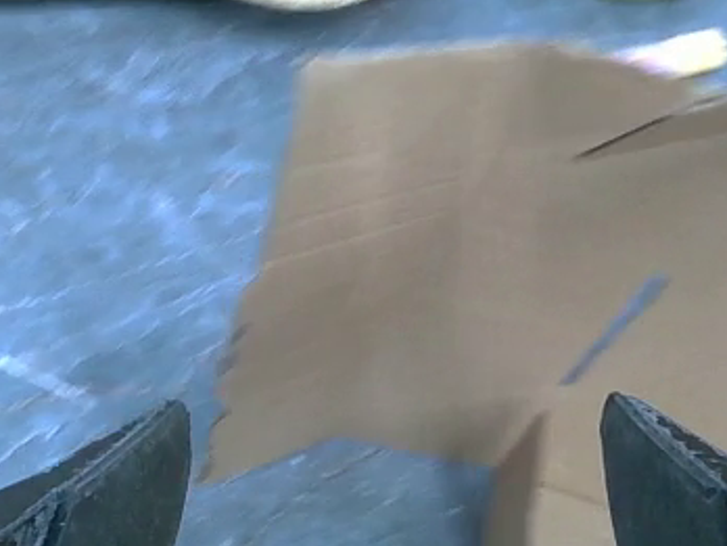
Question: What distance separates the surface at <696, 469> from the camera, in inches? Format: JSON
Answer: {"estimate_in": 4.2}

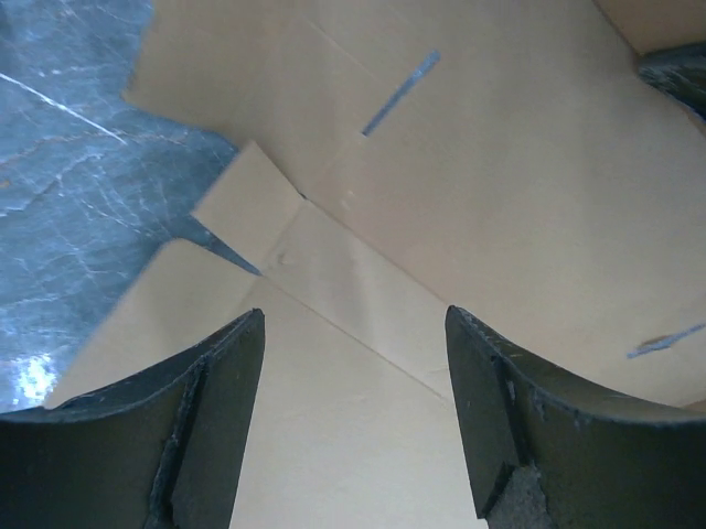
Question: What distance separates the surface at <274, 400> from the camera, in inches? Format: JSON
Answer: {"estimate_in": 10.4}

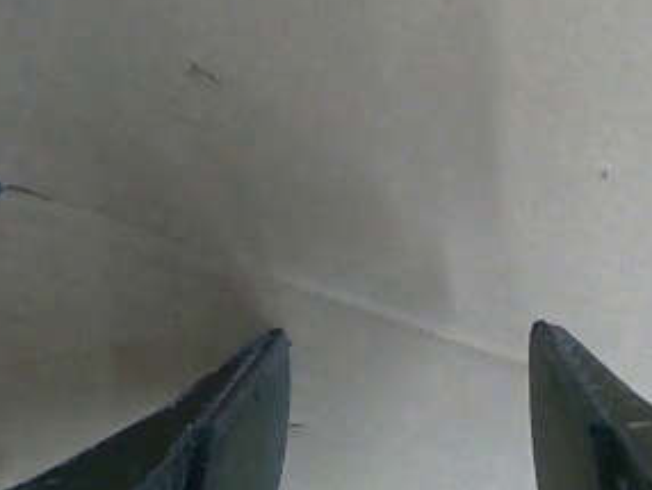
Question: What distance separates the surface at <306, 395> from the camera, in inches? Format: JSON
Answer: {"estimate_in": 6.1}

